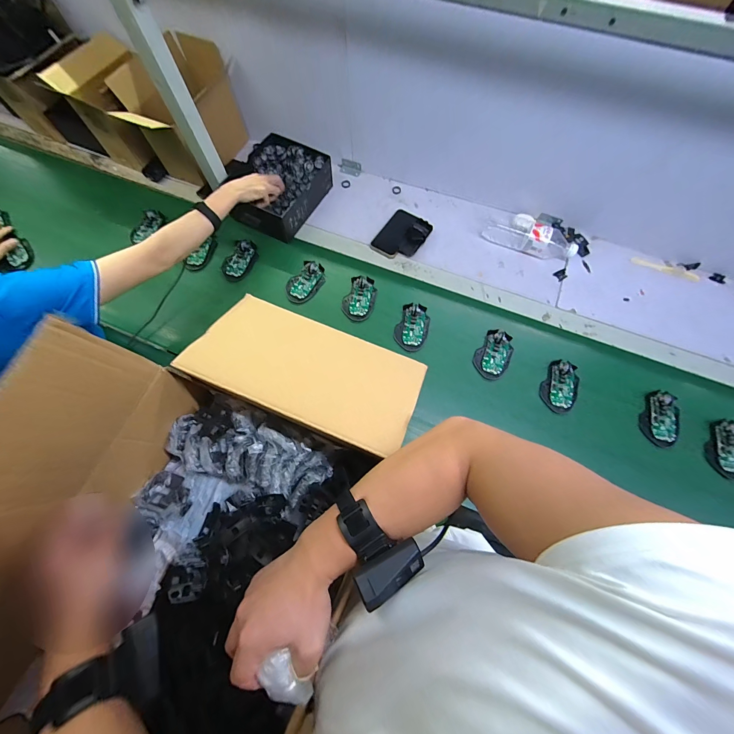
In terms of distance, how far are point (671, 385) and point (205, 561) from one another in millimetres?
935

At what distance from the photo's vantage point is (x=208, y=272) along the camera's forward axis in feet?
2.555

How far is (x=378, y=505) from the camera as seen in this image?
0.330 m

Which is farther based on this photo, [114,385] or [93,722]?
[114,385]

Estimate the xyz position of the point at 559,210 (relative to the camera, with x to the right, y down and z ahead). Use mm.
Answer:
(612, -498, 1004)

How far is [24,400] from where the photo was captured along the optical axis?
11.02 inches

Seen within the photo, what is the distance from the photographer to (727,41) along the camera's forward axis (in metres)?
0.473

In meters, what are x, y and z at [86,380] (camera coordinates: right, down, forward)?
(-0.302, 0.014, 0.340)

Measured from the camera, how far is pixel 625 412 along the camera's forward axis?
65.1 centimetres

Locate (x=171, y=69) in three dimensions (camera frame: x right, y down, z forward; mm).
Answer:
(-352, -537, 568)

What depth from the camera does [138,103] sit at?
745 millimetres

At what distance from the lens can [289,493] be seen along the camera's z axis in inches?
19.03

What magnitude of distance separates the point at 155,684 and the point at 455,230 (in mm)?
952

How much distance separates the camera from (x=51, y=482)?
344 mm

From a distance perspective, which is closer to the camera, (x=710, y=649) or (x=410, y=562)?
(x=710, y=649)

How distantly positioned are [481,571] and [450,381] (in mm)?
465

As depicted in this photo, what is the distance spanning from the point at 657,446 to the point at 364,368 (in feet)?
2.019

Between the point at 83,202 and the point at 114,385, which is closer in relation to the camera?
the point at 114,385

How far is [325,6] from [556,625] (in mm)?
1016

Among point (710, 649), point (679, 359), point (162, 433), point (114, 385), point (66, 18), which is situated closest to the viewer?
point (710, 649)

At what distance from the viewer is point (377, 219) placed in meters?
0.847

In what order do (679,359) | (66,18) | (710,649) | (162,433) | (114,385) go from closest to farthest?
1. (710,649)
2. (114,385)
3. (162,433)
4. (679,359)
5. (66,18)

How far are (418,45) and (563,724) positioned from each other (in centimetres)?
117.9
